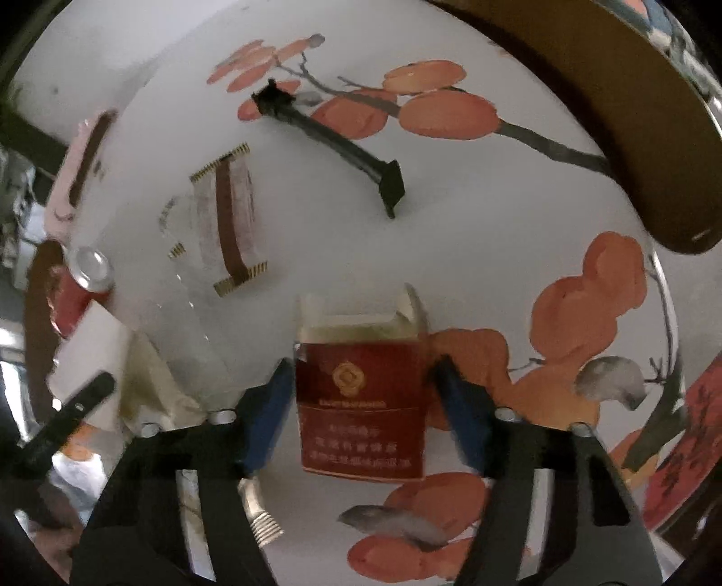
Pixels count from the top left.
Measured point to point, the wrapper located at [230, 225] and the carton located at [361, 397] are 0.124 m apart.
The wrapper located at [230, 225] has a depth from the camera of 0.151 m.
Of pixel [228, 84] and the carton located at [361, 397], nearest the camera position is the carton located at [361, 397].
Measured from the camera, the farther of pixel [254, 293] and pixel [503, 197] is pixel [254, 293].
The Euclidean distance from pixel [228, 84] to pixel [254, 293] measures 0.276 m.
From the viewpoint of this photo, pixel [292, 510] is 0.123 m away.
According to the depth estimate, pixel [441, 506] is 0.106 m from the camera.
